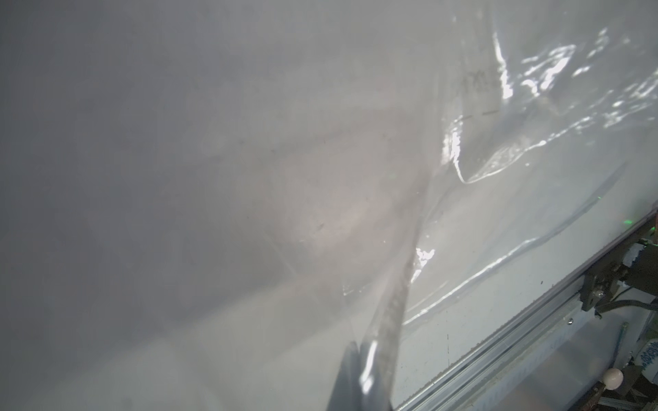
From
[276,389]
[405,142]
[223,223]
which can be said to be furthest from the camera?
[276,389]

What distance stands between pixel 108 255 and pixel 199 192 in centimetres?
3.8

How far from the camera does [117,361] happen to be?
98 mm

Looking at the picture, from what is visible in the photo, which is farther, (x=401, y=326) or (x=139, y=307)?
(x=401, y=326)

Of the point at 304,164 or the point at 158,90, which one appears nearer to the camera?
the point at 158,90

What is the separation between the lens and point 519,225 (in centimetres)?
19.9

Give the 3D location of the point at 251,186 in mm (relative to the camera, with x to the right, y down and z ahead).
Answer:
(-39, -11, 98)

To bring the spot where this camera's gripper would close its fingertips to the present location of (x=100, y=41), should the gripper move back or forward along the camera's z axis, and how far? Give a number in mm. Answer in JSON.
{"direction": "back", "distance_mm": 27}

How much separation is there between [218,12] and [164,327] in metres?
0.119

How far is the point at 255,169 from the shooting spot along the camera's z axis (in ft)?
0.315

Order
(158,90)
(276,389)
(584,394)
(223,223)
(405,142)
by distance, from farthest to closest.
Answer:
(584,394) > (276,389) > (405,142) > (223,223) > (158,90)

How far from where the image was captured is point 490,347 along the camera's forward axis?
0.843 ft

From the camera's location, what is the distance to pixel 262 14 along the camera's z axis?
0.266 feet

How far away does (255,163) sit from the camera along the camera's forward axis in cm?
9.5

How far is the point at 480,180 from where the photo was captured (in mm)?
151

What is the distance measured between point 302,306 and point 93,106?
0.114 metres

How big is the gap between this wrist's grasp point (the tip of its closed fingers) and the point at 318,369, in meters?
0.075

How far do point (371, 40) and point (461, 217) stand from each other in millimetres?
116

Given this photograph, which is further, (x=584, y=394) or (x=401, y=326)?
(x=584, y=394)

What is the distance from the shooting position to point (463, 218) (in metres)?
0.159

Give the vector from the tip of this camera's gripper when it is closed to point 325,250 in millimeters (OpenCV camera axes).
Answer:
(-9, -33, 28)

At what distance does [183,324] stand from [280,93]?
0.105m

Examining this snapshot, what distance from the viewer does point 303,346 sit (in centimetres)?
14.1

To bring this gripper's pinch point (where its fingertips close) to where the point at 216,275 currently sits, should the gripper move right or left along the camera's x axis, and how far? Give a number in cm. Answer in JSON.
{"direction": "left", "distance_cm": 5.8}

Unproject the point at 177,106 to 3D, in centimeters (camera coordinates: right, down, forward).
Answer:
(-5.8, -3.5, 8.0)

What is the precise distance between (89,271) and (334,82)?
11.6cm

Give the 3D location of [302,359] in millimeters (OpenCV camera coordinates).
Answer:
(-25, 85, 144)
